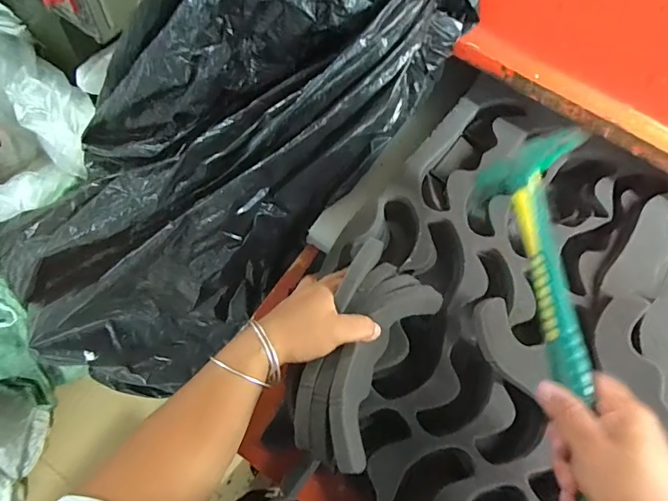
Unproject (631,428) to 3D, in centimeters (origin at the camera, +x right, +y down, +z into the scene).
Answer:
(20.4, 12.2, 31.2)

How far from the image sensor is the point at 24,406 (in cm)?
110.7

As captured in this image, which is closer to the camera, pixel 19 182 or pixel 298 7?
pixel 298 7

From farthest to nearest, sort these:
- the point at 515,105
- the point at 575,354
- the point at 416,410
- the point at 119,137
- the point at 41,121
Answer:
1. the point at 41,121
2. the point at 119,137
3. the point at 515,105
4. the point at 416,410
5. the point at 575,354

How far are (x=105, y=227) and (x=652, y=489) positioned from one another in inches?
21.43

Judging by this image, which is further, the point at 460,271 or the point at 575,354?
the point at 460,271

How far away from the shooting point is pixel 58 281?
24.65 inches

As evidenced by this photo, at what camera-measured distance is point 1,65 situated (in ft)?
3.38

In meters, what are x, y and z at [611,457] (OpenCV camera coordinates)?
(0.186, 0.139, 0.304)

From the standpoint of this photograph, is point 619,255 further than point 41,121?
No

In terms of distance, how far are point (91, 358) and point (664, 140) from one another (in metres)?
0.74

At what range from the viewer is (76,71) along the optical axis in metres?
0.95

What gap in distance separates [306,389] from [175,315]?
296mm

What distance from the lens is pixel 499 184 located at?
0.43 m

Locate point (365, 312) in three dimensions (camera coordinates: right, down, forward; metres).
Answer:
(0.029, 0.060, 0.427)

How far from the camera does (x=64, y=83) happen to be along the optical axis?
3.340 ft

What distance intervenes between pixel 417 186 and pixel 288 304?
20.6cm

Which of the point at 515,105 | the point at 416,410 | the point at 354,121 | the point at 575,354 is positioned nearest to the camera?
the point at 575,354

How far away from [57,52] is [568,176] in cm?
116.8

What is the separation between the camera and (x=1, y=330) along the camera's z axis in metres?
0.93

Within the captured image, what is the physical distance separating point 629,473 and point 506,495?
5.87 inches

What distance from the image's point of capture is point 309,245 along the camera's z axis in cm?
56.9

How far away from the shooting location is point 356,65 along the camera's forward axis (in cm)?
45.4
